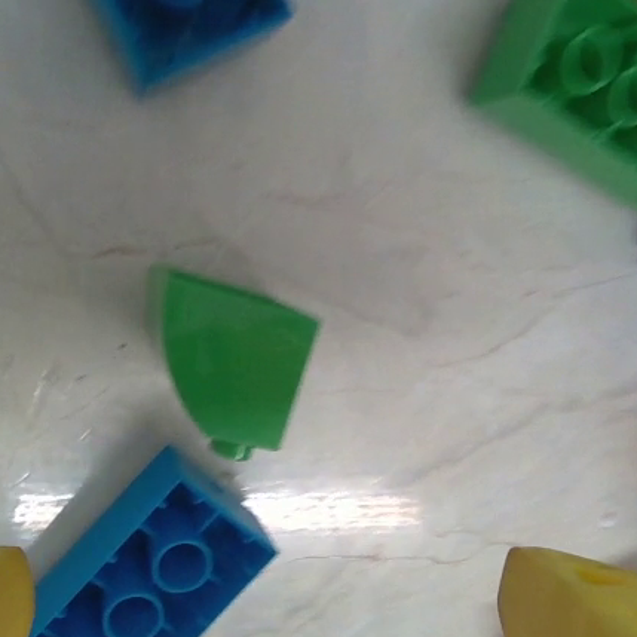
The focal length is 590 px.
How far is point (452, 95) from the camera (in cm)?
14.5
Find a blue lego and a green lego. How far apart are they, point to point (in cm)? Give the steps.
Blue lego: pixel (170, 556), depth ≈ 13.4 cm
Green lego: pixel (235, 348), depth ≈ 10.9 cm
Difference across the image ≈ 5.0 cm
Depth difference = 13.4 − 10.9 = 2.5 cm
Total distance = √(difference across the image² + depth difference²) = √(5.0² + 2.5²) = 5.6 cm
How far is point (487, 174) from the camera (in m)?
0.15
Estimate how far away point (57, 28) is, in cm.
11.8
